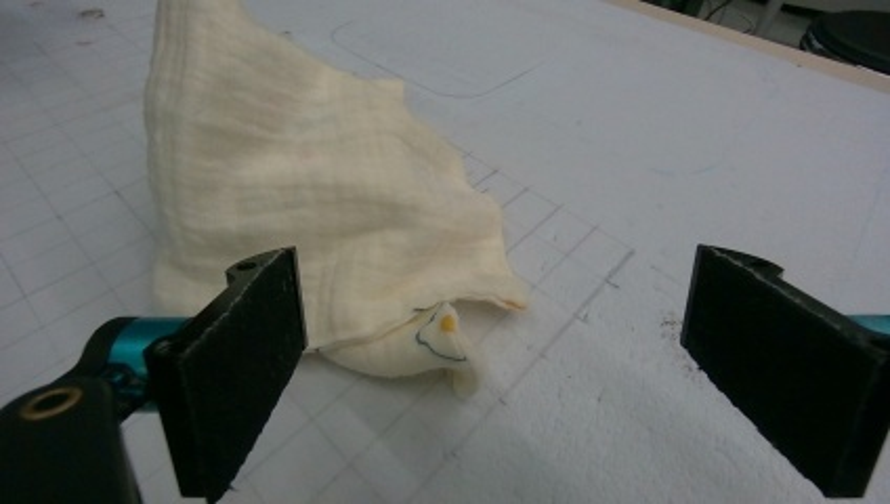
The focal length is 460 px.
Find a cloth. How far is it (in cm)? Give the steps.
Location: (299, 162)
Endpoints: (149, 141), (503, 247)
Size in pixels = sqrt((503 - 149)**2 + (247 - 141)**2) = 370 px
Physical size ~ 12.9 cm
Distance from the camera = focal length * physical size / size in pixels = 460 * 12.9 / 370 = 16.0 cm
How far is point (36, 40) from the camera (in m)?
0.32
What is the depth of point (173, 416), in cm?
6.0
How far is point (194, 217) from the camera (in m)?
0.15
